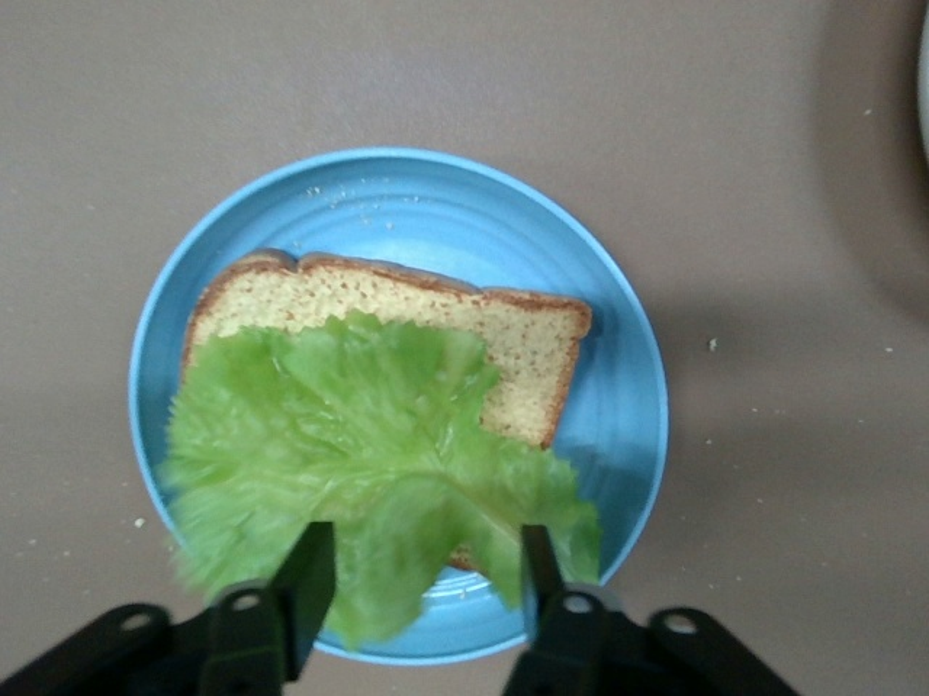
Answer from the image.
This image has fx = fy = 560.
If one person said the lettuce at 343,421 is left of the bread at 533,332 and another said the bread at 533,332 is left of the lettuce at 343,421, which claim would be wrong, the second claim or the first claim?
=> The second claim.
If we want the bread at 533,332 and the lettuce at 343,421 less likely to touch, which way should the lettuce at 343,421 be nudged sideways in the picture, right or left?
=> Left.
